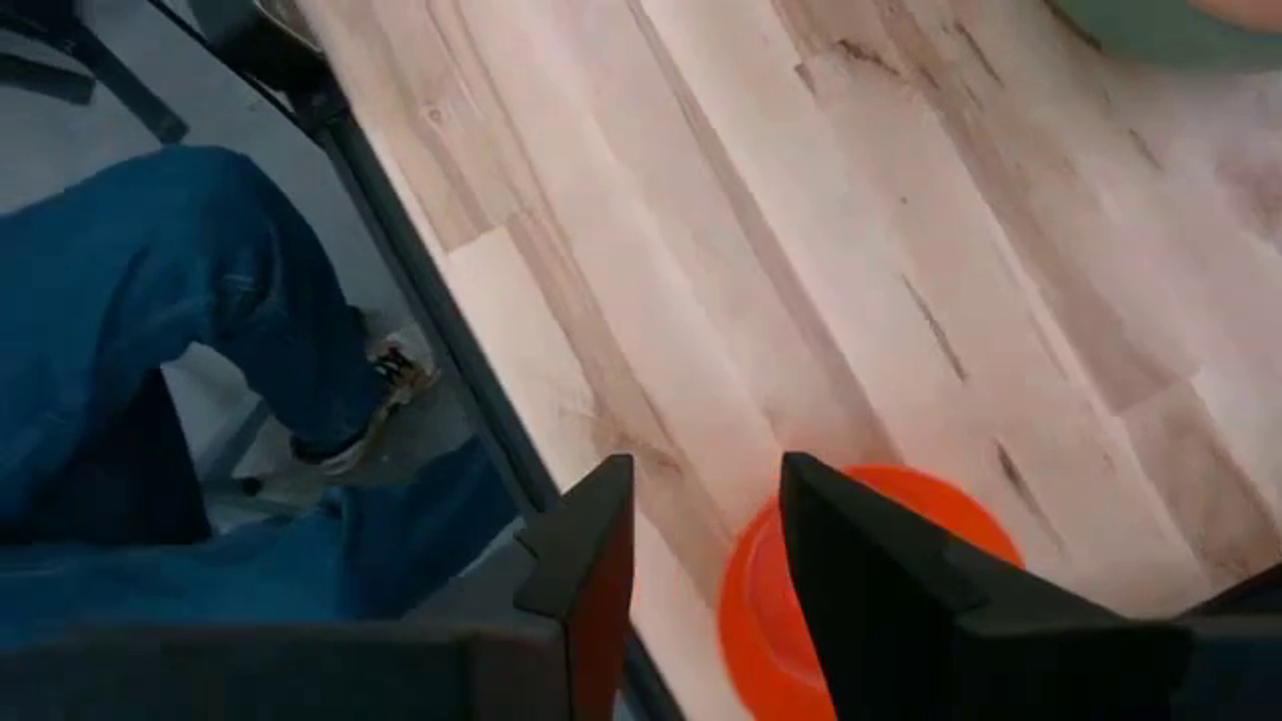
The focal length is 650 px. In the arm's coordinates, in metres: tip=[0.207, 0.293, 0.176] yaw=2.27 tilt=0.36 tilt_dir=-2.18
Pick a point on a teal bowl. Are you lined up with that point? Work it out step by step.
Teal bowl: pixel (1158, 31)
Going straight down, the gripper lands at: (706, 401)
Error right in the picture ≈ 0.169 m
Error up in the picture ≈ 0.144 m
Picture right, in the arm's axes = (cos(yaw), sin(yaw)) = (cos(2.27), sin(2.27)) = (-0.644, 0.765)
Picture up, in the arm's axes = (-sin(yaw), cos(yaw)) = (-0.765, -0.644)
Move = error right * picture right + error up * picture up = 0.169 * (-0.644, 0.765) + 0.144 * (-0.765, -0.644) = (-0.219, 0.037) m
New position = tip + move = (0.207, 0.293) + (-0.219, 0.037) = (-0.012, 0.330) m
Distance to move = sqrt((-0.219)^2 + 0.037^2) = 0.222 m
Lined up (within 0.02 m)? 0.222 >= 0.02, so no
